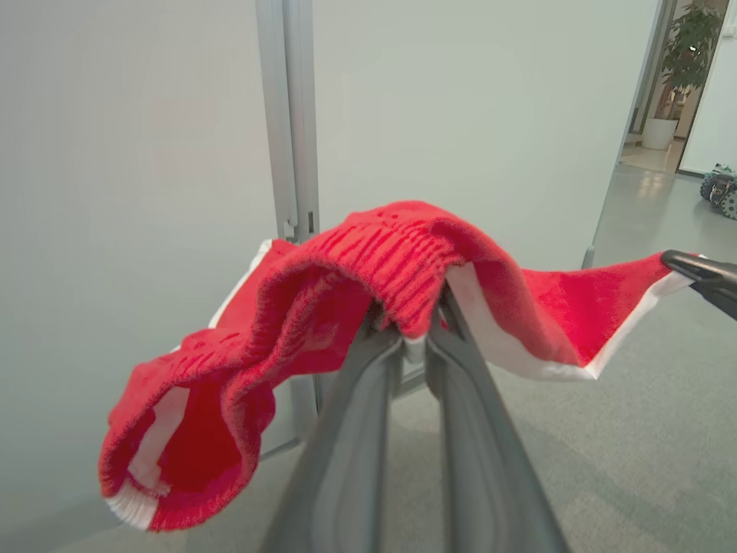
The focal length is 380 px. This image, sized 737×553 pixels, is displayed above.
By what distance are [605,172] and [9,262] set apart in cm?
121.2

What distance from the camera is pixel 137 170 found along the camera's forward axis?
410 millimetres

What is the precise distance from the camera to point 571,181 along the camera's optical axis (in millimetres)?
910

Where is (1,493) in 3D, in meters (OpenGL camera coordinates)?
(-0.442, -0.262, -0.459)

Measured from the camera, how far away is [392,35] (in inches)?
19.85

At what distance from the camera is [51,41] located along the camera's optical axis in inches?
12.97

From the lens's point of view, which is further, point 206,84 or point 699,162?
point 699,162

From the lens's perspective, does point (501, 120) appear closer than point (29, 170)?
No

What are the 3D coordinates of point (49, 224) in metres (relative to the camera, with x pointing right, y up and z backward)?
(-0.319, 0.052, -0.387)

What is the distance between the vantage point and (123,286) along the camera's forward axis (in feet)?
1.475

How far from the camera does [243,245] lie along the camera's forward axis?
1.677ft

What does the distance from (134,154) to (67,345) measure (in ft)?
0.754

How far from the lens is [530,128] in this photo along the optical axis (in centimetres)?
73.9

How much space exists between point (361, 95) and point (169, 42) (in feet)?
0.785

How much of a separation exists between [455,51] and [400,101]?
0.128m

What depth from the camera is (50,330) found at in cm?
42.5

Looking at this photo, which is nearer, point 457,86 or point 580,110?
point 457,86
